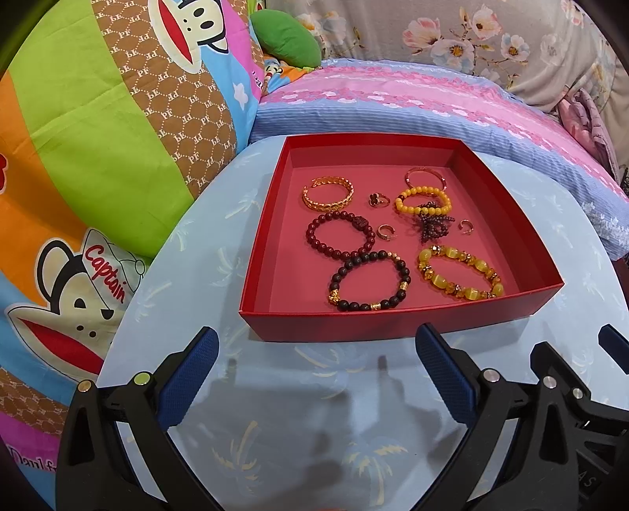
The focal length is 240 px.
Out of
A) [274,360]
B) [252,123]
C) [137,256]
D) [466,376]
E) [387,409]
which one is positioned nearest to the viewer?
[466,376]

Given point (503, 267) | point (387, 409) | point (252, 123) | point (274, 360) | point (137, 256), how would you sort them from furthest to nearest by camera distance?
point (252, 123) > point (137, 256) > point (503, 267) > point (274, 360) > point (387, 409)

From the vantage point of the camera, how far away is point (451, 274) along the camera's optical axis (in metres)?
0.19

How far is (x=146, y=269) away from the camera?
0.857 ft

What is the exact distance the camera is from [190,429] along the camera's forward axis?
12.5cm

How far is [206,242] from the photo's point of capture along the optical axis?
241 mm

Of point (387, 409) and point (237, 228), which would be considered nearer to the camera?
point (387, 409)

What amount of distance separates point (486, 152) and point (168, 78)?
0.56 m

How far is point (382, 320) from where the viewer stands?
131mm

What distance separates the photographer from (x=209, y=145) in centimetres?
30.7

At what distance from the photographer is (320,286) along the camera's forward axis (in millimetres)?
195

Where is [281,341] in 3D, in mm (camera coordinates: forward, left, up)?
(165, 24, -62)

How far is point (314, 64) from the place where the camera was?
719mm

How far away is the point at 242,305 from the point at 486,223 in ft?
0.86

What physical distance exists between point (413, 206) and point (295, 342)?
189mm

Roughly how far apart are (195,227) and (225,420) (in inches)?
8.25

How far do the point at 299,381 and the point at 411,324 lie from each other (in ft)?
0.28

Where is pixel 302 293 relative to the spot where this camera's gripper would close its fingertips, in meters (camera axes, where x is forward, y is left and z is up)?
(0.063, 0.009, 0.005)

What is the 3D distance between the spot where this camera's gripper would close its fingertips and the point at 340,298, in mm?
59

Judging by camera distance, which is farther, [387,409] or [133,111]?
[133,111]

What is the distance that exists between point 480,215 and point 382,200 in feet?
0.40

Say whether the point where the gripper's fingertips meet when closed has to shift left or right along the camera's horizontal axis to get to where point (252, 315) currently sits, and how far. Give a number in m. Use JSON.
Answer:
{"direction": "left", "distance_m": 0.035}

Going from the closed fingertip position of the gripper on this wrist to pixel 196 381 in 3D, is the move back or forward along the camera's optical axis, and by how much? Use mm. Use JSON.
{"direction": "back", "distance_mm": 47}

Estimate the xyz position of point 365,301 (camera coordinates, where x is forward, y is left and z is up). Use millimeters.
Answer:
(182, -39, -36)

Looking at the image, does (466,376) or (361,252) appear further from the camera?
(361,252)

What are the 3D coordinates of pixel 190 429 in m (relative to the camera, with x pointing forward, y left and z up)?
(0.125, 0.090, -0.127)

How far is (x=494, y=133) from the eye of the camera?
1.102ft
